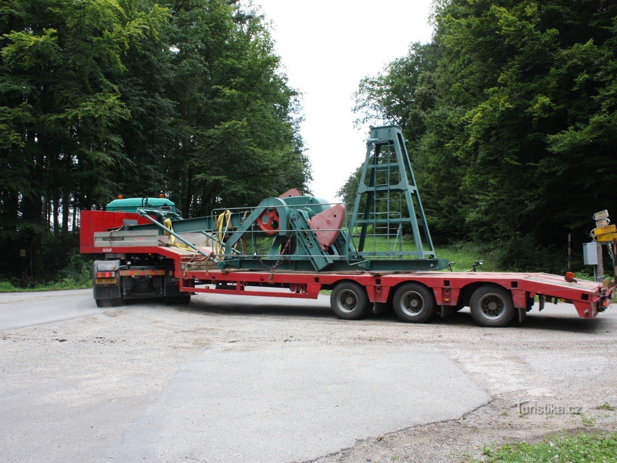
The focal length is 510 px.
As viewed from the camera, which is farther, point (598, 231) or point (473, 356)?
point (598, 231)

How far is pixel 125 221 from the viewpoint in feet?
47.1

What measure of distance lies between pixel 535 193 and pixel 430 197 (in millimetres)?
20951

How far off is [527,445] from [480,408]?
94 centimetres

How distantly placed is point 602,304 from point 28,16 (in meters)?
22.9

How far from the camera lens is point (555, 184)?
1934 centimetres

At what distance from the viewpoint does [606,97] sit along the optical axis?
16847 mm

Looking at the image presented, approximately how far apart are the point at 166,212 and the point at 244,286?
422cm

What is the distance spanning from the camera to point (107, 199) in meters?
23.5

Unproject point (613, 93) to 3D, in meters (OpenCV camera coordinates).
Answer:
(9.81, -4.44, 16.44)

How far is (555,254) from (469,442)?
1927 centimetres

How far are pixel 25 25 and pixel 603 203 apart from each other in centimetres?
2500

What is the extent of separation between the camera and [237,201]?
29.6 m

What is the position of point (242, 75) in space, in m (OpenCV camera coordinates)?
(-4.21, -9.97, 32.30)

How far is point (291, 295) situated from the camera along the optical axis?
1157 centimetres

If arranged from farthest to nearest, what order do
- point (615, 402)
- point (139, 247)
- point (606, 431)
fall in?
point (139, 247) > point (615, 402) > point (606, 431)

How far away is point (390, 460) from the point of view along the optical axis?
12.8 feet

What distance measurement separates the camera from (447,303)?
385 inches

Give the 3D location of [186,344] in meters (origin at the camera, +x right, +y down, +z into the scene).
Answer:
(-2.04, 1.90, 8.45)

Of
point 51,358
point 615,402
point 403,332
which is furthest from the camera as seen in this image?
point 403,332

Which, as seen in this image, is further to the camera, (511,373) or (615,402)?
(511,373)

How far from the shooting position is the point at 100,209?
2678 cm

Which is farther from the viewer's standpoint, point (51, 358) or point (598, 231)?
point (598, 231)
